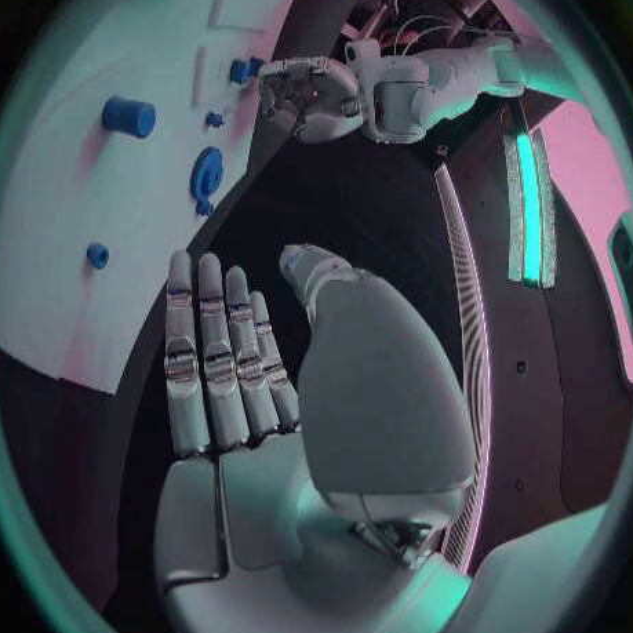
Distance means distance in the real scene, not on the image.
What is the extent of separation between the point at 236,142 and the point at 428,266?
1755mm

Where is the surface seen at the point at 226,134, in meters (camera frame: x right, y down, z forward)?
(-0.125, -0.207, 0.196)

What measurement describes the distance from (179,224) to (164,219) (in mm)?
36

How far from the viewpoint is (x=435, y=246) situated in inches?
67.02

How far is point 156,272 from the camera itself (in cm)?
17.7

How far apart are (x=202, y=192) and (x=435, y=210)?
2626 mm

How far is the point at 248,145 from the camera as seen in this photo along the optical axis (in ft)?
0.930

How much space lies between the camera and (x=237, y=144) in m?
0.241

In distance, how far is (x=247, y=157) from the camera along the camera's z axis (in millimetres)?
305

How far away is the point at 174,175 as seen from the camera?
14.0 centimetres

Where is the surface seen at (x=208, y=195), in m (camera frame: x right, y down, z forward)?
(-0.145, -0.133, 0.206)

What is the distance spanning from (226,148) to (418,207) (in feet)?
6.945

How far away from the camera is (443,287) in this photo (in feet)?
5.225

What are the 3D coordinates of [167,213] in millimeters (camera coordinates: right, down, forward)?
(-168, -95, 157)

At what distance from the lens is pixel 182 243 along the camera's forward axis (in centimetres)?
21.8

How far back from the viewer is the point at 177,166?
0.138 metres
